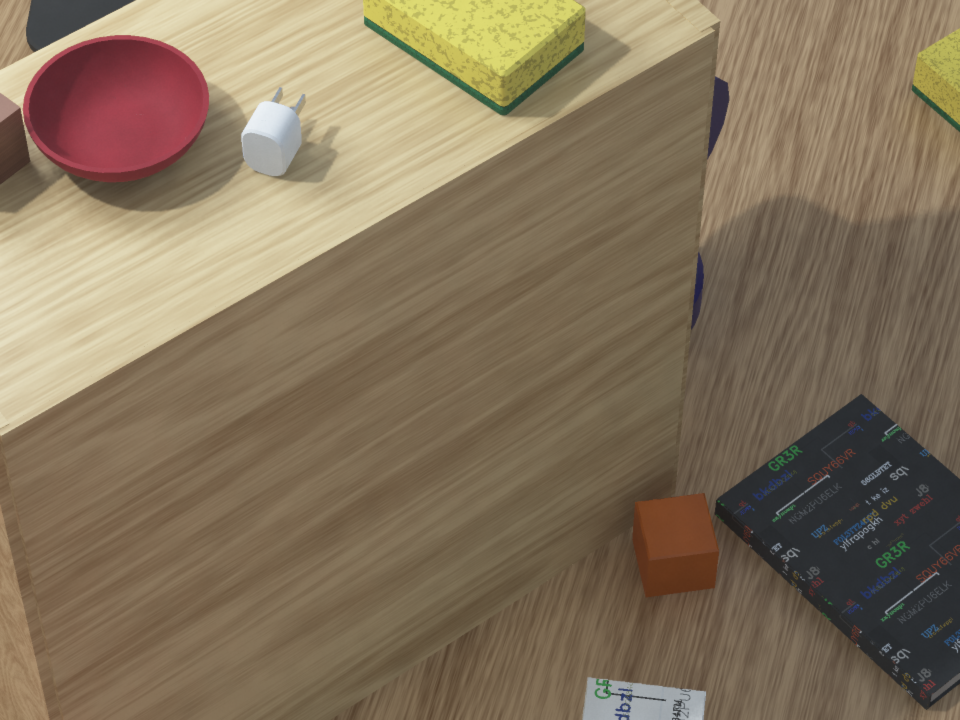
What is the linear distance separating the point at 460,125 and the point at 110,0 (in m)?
0.714

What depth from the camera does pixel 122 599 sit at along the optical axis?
1.539m

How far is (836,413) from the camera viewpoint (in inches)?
74.98

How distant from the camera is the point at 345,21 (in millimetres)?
1538

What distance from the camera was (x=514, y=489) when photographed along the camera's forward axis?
5.692 ft

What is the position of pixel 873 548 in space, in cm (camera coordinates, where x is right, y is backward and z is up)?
(24.9, -184.0, -11.9)

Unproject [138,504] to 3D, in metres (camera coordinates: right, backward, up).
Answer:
(-0.175, -1.488, -0.074)

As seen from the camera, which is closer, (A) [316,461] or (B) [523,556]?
(A) [316,461]

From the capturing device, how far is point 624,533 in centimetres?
186.8

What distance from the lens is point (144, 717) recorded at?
1637 mm

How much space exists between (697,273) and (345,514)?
419 millimetres

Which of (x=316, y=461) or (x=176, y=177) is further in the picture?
(x=316, y=461)

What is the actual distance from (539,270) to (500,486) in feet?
0.610

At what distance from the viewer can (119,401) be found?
1416 mm

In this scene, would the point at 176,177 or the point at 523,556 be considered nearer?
the point at 176,177

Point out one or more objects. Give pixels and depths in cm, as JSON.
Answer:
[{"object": "bowl", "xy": [116, 107], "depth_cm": 149.5}, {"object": "plug", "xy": [272, 136], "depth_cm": 144.7}]

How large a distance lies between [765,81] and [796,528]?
15.85 inches

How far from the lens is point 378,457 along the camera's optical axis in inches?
63.34
